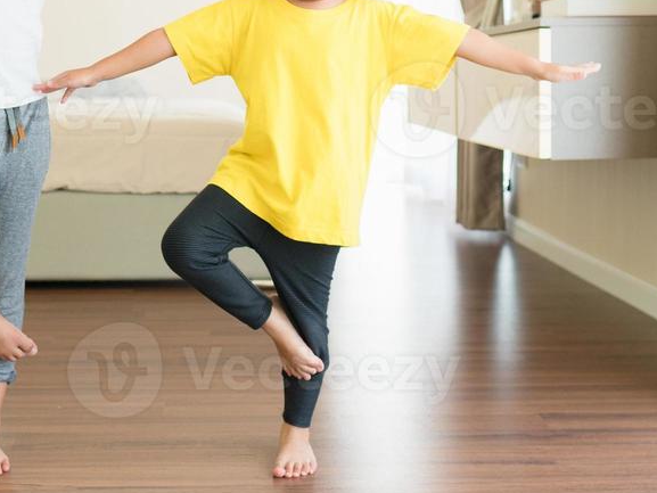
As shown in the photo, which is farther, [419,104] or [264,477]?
[419,104]

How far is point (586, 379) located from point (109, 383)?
1098 millimetres

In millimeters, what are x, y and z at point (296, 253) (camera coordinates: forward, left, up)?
(1940, 57, -11)

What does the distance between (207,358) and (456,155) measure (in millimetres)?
2739

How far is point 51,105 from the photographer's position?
4122 millimetres

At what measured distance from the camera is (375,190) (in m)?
6.43

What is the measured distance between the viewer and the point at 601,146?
9.08 ft

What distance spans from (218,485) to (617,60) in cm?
149

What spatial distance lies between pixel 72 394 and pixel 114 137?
1247 mm

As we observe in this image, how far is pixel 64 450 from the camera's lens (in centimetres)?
211

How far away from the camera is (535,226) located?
466 cm

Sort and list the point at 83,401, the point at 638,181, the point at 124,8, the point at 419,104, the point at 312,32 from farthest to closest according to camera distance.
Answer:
the point at 124,8 > the point at 419,104 > the point at 638,181 > the point at 83,401 > the point at 312,32

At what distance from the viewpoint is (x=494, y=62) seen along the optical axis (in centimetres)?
189

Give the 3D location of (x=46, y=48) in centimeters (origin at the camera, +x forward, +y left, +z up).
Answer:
(638, 166, 117)

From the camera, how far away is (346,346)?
2.97 meters

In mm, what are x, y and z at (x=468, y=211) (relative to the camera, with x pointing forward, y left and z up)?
(5010, -604, 161)

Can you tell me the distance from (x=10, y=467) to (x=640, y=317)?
79.3 inches

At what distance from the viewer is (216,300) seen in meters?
1.97

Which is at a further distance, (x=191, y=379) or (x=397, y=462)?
(x=191, y=379)

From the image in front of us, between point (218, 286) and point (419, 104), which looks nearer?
point (218, 286)

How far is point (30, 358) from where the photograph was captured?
2754 millimetres

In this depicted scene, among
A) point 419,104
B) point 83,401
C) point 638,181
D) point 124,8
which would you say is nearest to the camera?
point 83,401

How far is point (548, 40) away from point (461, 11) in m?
2.11
